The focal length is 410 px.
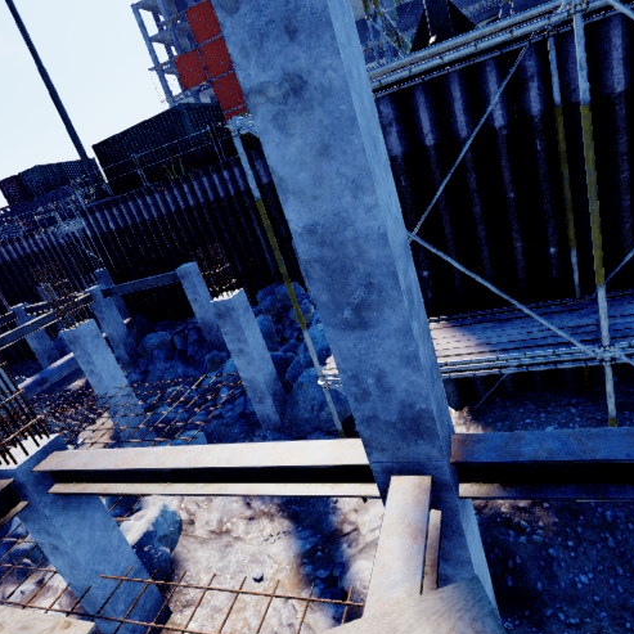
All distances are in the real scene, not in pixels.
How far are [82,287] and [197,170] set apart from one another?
21.0 meters

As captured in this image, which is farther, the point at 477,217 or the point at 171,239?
the point at 171,239

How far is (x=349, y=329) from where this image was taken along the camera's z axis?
2.82 meters

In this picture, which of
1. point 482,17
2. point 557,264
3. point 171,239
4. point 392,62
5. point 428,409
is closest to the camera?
point 428,409

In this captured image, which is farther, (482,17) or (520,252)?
(482,17)

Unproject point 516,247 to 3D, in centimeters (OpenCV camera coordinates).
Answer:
(320, -112, 634)

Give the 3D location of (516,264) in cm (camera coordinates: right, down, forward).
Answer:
(326, -87, 646)

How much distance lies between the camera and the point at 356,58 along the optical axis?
7.88ft

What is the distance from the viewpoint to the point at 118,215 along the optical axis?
18698 mm

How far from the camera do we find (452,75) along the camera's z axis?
18.4 ft

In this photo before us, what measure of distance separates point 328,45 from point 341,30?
19 centimetres

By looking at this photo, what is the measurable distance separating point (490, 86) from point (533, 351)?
3758 millimetres

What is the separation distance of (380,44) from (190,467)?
2816cm

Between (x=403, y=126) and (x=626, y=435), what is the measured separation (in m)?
5.13

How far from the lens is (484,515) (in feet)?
19.4

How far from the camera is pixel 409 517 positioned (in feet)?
9.51

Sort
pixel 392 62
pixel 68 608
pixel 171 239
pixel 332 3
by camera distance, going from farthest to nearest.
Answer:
1. pixel 171 239
2. pixel 68 608
3. pixel 392 62
4. pixel 332 3

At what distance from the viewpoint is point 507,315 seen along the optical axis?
21.6 ft

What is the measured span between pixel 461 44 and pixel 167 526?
29.4 feet

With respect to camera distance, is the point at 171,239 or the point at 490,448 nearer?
the point at 490,448

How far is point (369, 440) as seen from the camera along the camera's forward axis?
10.5 ft

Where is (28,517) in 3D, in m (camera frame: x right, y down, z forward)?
(-3.62, 2.52, 5.59)

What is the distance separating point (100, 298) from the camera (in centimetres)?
1801
